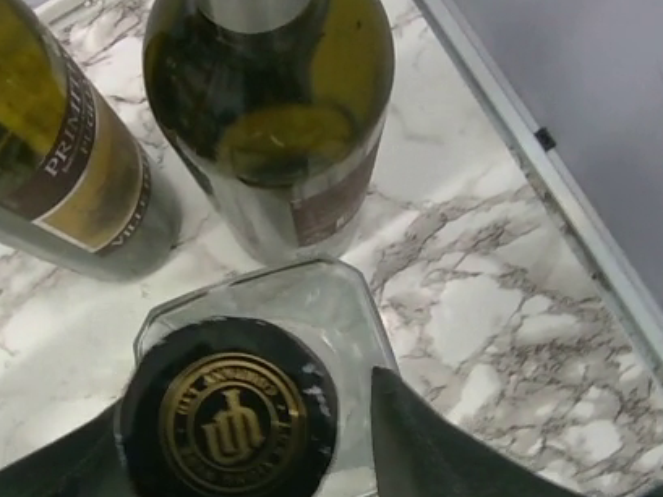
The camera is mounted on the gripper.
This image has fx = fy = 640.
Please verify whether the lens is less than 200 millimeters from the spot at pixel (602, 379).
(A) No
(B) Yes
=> A
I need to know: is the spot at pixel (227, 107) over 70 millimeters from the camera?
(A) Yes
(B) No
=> A
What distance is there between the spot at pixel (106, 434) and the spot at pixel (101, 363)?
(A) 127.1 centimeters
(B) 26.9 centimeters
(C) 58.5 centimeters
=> B
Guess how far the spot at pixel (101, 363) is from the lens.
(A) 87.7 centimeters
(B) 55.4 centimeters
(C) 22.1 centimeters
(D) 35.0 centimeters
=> D
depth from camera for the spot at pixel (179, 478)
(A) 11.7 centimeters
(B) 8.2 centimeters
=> B
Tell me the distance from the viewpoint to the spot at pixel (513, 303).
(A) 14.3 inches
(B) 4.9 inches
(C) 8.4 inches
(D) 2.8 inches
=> A
